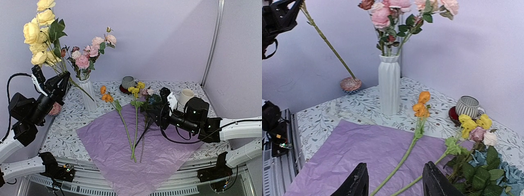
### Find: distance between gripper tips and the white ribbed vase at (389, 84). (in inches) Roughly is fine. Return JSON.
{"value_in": 16}

